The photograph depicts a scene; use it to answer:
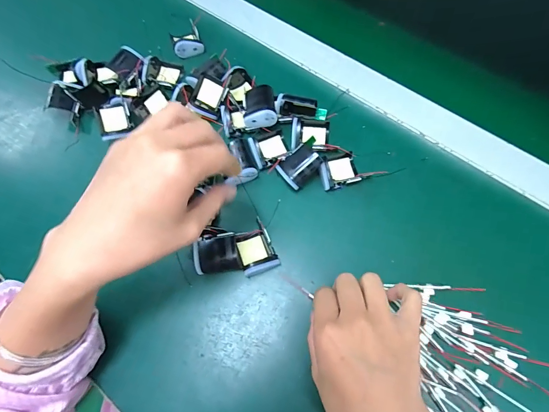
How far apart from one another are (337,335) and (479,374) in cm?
15.0

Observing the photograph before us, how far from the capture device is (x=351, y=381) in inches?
8.22

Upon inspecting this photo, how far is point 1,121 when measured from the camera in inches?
30.67

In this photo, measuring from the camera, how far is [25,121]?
835mm

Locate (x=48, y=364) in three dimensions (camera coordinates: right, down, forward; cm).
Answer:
(-16.1, 11.3, 22.3)

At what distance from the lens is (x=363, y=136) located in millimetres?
353

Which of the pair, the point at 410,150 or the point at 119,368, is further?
the point at 410,150

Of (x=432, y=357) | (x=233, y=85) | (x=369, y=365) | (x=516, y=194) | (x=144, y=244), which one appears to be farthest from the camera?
(x=233, y=85)

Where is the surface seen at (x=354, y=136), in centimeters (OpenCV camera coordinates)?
(9.0, -7.8, 35.4)

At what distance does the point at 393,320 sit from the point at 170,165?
18.9cm

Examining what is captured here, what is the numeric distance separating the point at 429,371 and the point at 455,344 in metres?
0.034

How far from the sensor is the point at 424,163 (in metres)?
0.338

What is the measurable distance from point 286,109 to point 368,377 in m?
0.274

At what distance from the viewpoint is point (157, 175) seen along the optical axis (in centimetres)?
17.1

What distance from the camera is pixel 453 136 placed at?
348 millimetres

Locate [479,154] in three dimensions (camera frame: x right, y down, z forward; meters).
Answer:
(0.222, -0.055, 0.338)

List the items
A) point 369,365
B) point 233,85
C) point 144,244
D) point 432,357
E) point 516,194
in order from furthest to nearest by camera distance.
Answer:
1. point 233,85
2. point 516,194
3. point 432,357
4. point 369,365
5. point 144,244

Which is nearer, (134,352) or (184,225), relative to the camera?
(184,225)

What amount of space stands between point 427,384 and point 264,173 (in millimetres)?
244

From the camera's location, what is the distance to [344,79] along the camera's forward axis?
15.07 inches

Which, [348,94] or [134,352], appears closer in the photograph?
[134,352]

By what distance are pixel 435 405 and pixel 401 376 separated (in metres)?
0.088

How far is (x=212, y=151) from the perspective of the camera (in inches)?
7.50
